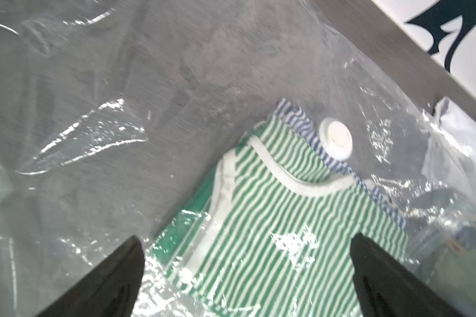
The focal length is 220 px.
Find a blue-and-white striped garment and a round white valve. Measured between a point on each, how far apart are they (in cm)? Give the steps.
Blue-and-white striped garment: at (289, 112), depth ≈ 30.7 cm
Round white valve: at (335, 135), depth ≈ 29.5 cm
Offset across the image ≈ 6.6 cm
Depth offset = 30.7 - 29.5 = 1.2 cm
Total distance = √(offset across the image² + depth offset²) = √(6.6² + 1.2²) = 6.7 cm
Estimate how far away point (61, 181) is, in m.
0.20
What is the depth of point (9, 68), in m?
0.20
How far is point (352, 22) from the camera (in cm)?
40.7
